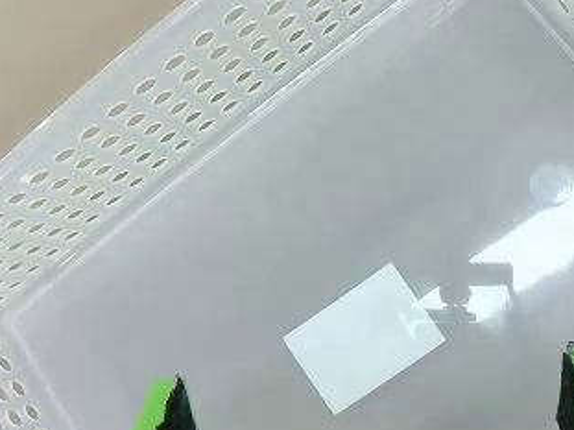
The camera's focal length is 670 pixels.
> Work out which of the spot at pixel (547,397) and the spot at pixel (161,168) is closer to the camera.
The spot at pixel (547,397).
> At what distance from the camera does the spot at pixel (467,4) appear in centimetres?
About 24.1 centimetres.
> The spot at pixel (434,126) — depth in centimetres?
About 24.2 centimetres.
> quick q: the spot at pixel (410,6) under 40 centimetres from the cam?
Yes.
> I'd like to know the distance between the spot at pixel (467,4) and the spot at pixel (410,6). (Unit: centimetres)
About 2.2 centimetres.
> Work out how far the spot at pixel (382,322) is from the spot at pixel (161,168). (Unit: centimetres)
About 10.4 centimetres.
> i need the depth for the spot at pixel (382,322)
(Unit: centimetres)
About 24.2 centimetres.
